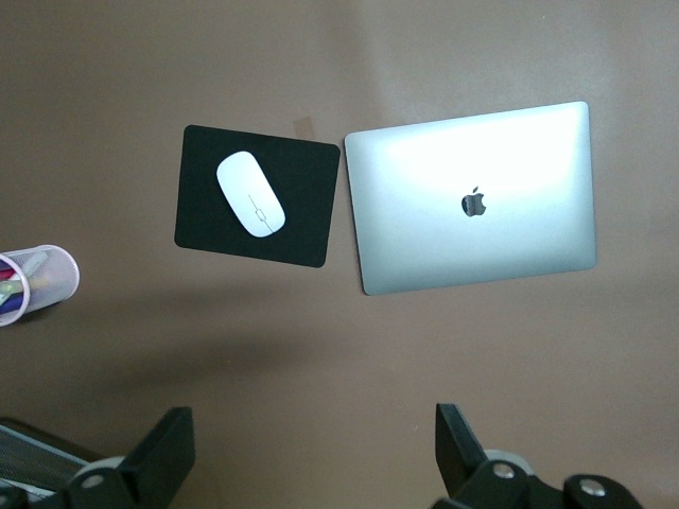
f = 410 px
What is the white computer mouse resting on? A black mouse pad
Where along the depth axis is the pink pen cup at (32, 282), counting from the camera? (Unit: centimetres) Along the camera's viewing axis, the pink pen cup at (32, 282) is 49.7 cm out.
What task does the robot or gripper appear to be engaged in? It appears to be positioned above a desk to arrange or handle office items, although nothing is visibly being grasped.
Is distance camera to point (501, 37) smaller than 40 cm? No
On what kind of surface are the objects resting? The objects are resting on a plain, smooth brownish surface.
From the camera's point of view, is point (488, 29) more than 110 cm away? No
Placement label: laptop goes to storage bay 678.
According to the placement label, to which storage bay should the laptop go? The laptop should go to storage bay 678.
